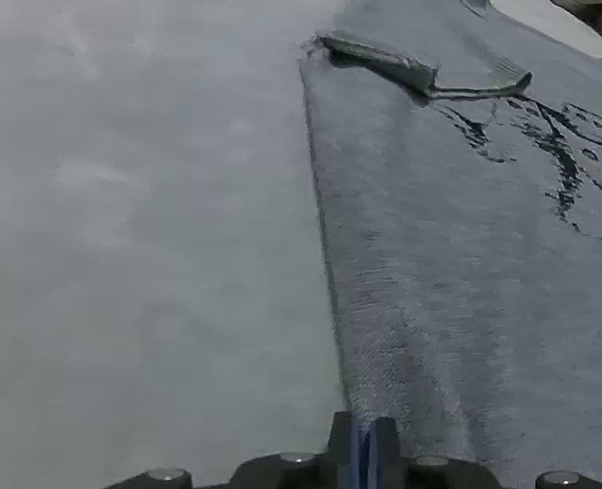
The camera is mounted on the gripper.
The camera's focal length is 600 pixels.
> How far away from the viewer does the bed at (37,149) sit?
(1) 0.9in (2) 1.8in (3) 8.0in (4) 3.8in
(3)
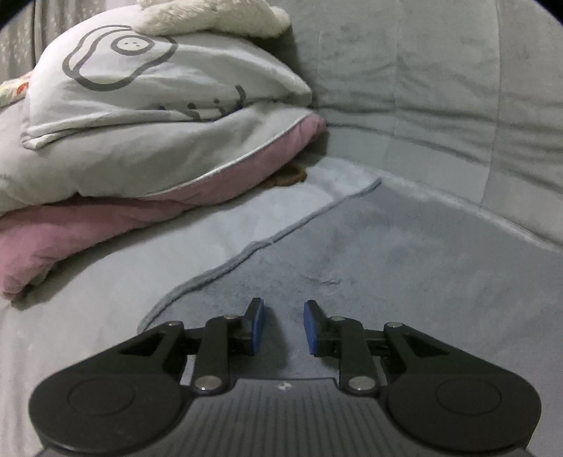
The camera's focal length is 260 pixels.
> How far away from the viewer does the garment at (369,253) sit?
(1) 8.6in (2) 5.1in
(1)
